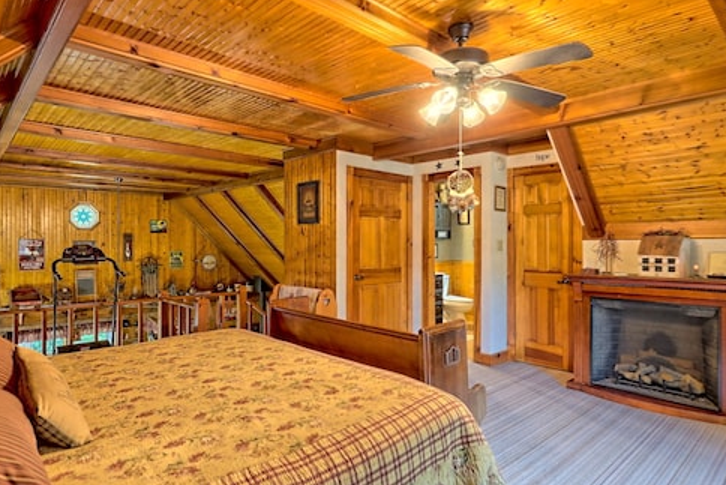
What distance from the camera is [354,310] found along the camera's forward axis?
4992 mm

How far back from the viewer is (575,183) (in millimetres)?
4422

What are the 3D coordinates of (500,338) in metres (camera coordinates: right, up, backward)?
(1.67, -1.17, -5.27)

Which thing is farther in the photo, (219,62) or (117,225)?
(117,225)

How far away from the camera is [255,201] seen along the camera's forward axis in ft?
23.6

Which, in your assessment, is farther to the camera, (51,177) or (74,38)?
(51,177)

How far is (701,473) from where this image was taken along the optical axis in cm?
275

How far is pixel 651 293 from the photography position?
12.8ft

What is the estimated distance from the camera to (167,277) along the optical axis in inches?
357

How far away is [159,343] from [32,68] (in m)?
1.75

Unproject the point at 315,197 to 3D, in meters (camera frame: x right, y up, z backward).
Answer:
(-0.56, 0.53, -5.06)

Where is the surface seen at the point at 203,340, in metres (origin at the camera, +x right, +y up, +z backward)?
(-1.06, -0.64, -2.81)

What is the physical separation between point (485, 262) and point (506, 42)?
2937 millimetres

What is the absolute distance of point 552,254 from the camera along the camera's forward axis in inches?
200

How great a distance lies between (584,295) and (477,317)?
130 cm

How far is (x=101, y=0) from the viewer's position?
2.12 meters

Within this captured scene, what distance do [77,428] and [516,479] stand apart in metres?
2.41

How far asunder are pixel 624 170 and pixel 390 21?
300 centimetres

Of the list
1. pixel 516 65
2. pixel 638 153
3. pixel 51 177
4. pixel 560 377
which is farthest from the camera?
pixel 51 177

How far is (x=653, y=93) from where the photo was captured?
328 centimetres

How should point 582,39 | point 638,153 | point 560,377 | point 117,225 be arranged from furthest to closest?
1. point 117,225
2. point 560,377
3. point 638,153
4. point 582,39

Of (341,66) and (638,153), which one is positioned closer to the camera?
(341,66)

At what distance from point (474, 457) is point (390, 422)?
0.44 meters
